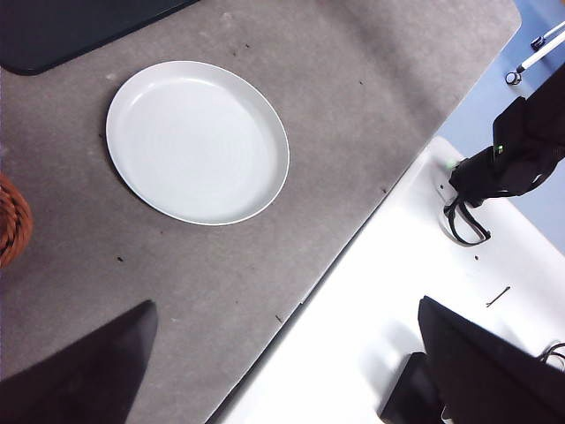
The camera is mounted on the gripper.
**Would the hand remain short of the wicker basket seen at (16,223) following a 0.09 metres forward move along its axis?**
Yes.

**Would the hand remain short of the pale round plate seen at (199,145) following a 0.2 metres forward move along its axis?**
Yes.

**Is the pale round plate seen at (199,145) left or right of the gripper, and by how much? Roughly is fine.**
Left by 10 centimetres.

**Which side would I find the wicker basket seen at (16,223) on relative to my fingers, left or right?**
Left.

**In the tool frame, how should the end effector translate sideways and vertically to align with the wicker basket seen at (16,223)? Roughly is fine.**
Left by 19 centimetres, then down by 3 centimetres.

